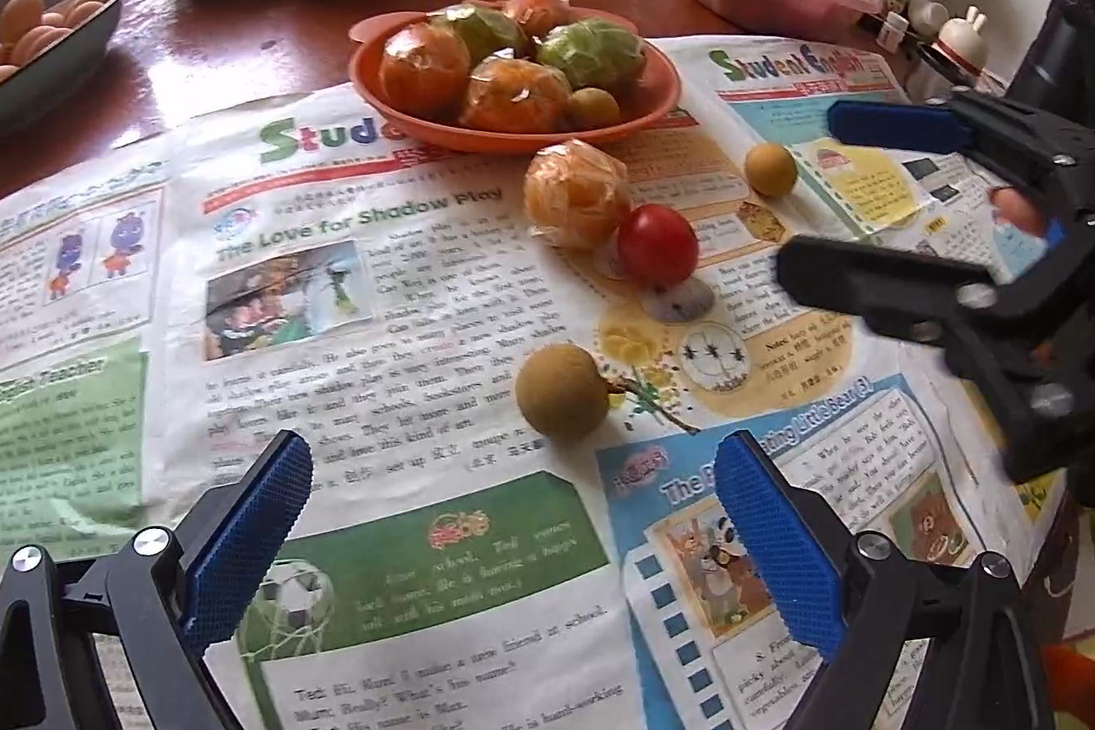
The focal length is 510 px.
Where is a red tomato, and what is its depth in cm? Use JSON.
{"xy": [654, 241], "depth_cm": 16.5}
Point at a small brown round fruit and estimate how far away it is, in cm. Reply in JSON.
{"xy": [561, 394], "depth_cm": 12.9}
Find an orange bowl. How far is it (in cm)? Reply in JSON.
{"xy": [654, 96], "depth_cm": 22.6}
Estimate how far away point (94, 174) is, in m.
0.190
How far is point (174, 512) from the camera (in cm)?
11.6
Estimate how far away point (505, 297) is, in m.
0.170
